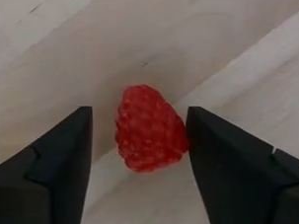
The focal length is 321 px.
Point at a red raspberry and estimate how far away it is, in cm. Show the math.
Location: (150, 128)
Endpoints: (138, 85), (158, 169)
Size in pixels = √((158 - 138)² + (169 - 85)²) = 86 px
Actual size ≈ 2.6 cm
Distance from the camera = focal length · actual size / size in pixels = 321 · 2.6 / 86 = 9.7 cm
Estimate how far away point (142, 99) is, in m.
0.100
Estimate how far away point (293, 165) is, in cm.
6.6
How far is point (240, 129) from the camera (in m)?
0.085
